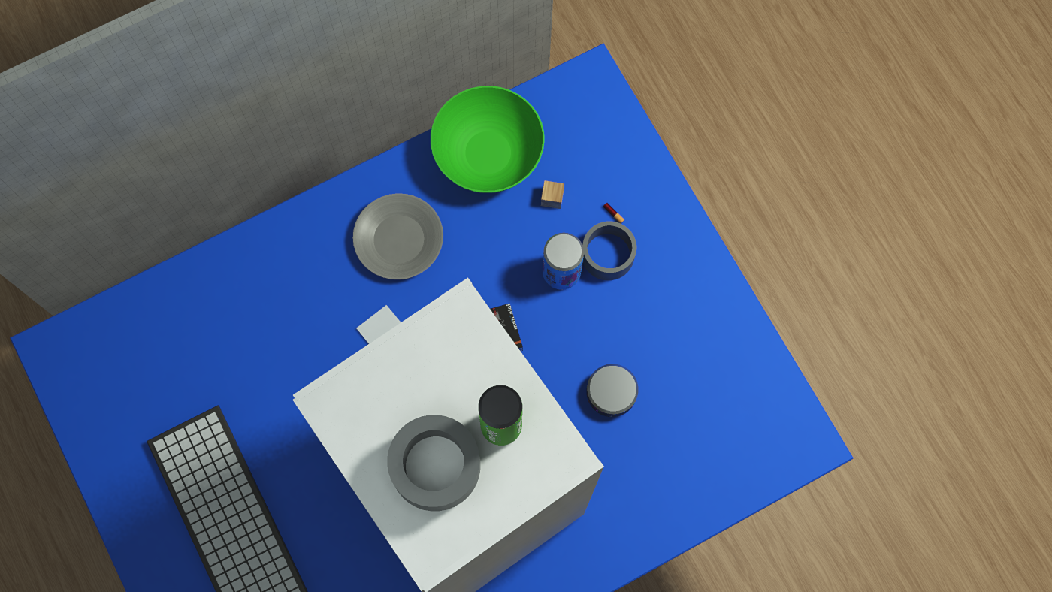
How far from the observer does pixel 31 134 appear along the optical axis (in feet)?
7.335

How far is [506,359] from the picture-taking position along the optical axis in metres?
1.835

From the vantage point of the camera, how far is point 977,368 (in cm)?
313.1

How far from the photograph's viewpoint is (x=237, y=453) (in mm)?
2326

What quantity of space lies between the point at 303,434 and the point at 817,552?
48.92 inches

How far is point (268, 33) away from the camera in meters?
2.323

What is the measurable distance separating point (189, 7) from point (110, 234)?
723 mm

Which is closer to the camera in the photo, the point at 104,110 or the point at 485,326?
the point at 485,326

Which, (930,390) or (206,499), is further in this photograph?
(930,390)

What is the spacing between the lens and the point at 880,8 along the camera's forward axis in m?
3.359

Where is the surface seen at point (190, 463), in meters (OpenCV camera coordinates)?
(-0.550, 0.275, 2.318)

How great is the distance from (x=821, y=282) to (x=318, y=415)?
1.663 metres

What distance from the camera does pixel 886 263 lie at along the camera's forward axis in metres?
3.193

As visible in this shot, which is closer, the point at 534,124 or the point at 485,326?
the point at 485,326

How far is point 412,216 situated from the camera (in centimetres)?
244.4

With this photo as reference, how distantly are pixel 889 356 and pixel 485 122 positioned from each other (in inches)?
46.35

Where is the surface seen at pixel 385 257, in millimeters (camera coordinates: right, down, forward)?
(-241, -66, 2426)
